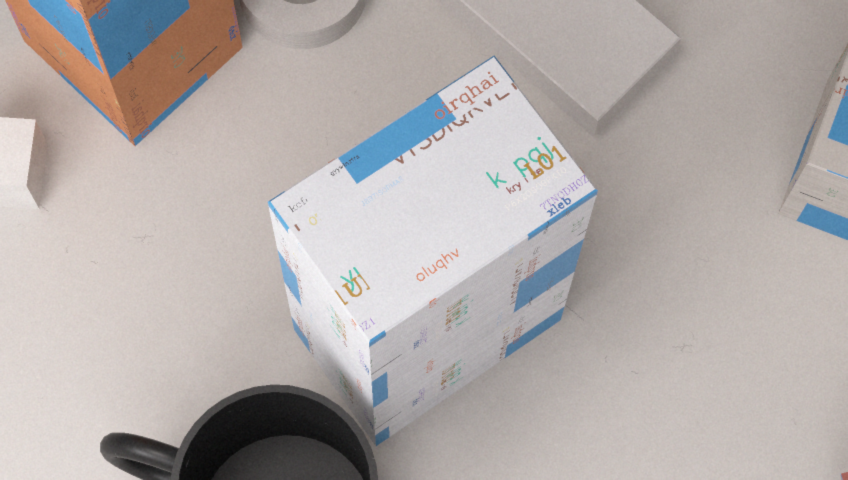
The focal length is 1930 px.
Query: Identify whichever of the mug near (254, 442) and the box near (432, 248) lies farther from the camera.
Result: the mug
Query: Where along the depth axis is point (215, 87), counting from the camera? No need to be exact.
Result: approx. 88 cm
Query: What's the depth to point (842, 87)? No need to be exact.
Result: approx. 81 cm
Query: Point (334, 467) is how far from the camera? No need to be exact.
Result: approx. 82 cm
Query: Depth to point (468, 179), please. No need to be exact.
Result: approx. 68 cm
Query: How far does the camera sit from point (44, 58)? No need to be exact.
Result: approx. 88 cm
Query: If I'm looking through this camera, how far away is point (219, 407)? No need to be exact.
Result: approx. 75 cm
Query: Give me the depth of point (721, 386). No need to be exact.
Result: approx. 84 cm
